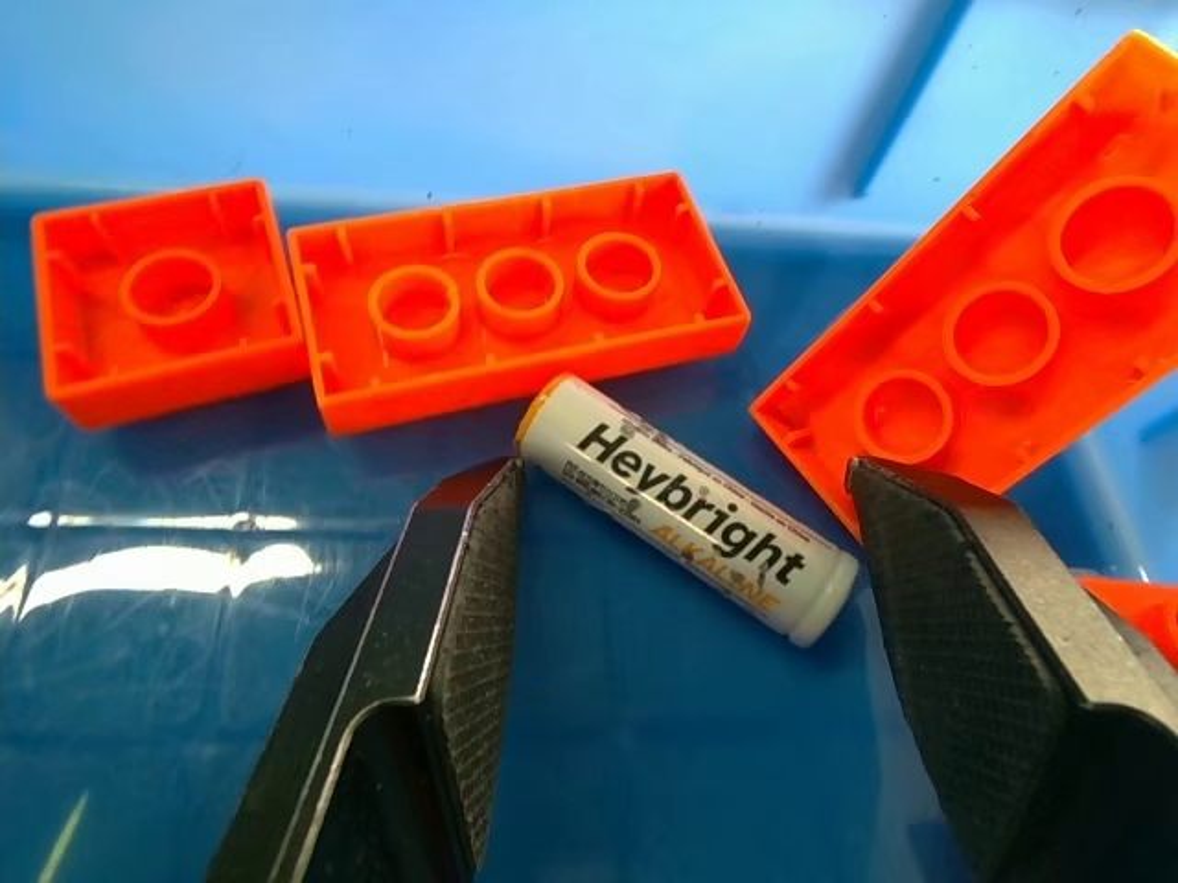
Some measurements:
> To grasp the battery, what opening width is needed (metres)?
0.013 m
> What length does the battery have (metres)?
0.051 m
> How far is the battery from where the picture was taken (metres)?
0.097 m
